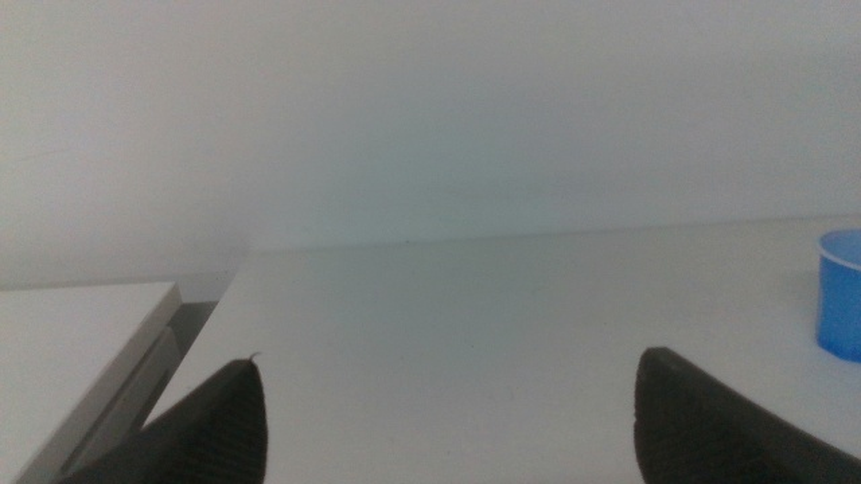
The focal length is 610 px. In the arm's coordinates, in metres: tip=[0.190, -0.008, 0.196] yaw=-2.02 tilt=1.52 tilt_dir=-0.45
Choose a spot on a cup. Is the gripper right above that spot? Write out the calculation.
Cup: pixel (838, 327)
Spot straight below the gripper: below the picture
Error right in the picture ≈ 0.268 m
Error up in the picture ≈ 0.253 m
Picture right, in the arm's axes = (cos(yaw), sin(yaw)) = (cos(-2.02), sin(-2.02)) = (-0.434, -0.901)
Picture up, in the arm's axes = (-sin(yaw), cos(yaw)) = (0.901, -0.434)
Move = error right × picture right + error up × picture up = 0.268 × (-0.434, -0.901) + 0.253 × (0.901, -0.434) = (0.112, -0.351) m
New position = tip + move = (0.190, -0.008) + (0.112, -0.351) = (0.302, -0.359) m
Length of the move = √(0.112² + (-0.351)²) = 0.368 m
Lined up (within 0.02 m)? 0.368 ≥ 0.02, so no
